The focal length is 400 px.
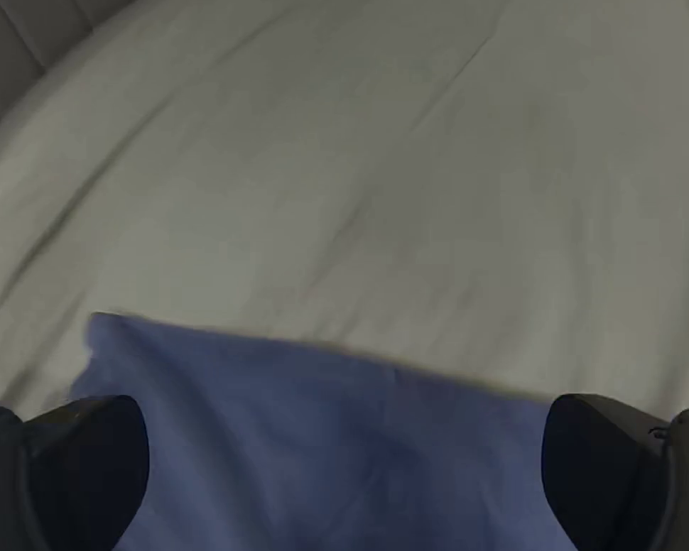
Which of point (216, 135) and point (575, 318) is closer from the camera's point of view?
point (575, 318)

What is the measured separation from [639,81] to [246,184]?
1.100 ft

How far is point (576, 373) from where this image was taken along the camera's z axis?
6.87 inches

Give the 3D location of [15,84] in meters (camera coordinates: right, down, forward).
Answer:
(-0.699, -0.374, 0.591)

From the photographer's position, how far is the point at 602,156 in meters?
0.227

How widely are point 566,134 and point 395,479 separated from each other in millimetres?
242

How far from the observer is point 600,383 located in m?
0.168

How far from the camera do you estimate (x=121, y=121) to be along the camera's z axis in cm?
39.2

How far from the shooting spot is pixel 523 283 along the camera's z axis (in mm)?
203

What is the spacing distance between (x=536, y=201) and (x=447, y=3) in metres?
0.284

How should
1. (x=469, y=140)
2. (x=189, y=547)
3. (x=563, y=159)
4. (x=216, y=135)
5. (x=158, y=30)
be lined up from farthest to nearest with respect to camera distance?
(x=158, y=30), (x=216, y=135), (x=469, y=140), (x=563, y=159), (x=189, y=547)

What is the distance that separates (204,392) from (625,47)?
1.443 ft

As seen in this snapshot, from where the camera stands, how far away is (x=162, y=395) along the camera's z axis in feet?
0.715

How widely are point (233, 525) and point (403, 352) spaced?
0.412ft

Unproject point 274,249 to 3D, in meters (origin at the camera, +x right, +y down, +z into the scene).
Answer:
(-0.044, -0.016, 0.253)

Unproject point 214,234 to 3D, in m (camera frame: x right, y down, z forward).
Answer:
(-0.091, -0.027, 0.271)

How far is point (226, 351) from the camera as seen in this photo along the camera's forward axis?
225 millimetres

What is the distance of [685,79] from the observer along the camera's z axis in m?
0.240

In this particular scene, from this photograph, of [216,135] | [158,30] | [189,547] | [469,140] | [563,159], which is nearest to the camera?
[189,547]

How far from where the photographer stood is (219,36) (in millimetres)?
441

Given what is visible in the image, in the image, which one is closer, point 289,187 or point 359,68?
point 289,187

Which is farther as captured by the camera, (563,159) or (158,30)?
(158,30)

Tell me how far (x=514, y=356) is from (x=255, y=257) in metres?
0.164
